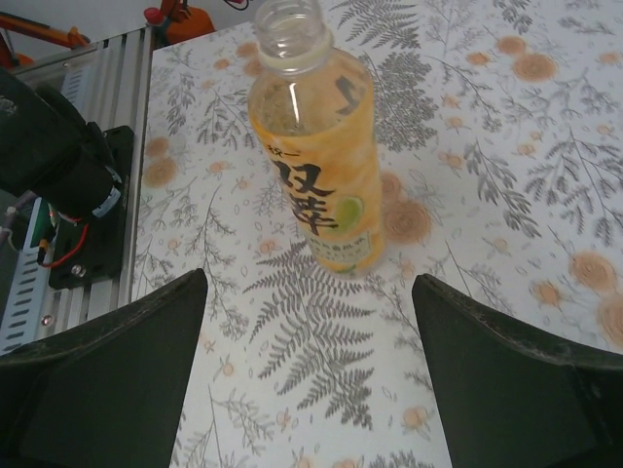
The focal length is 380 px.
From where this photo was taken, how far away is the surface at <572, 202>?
308 mm.

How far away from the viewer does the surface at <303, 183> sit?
201 mm.

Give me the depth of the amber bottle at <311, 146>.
174 mm.

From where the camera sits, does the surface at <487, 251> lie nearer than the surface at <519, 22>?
Yes.

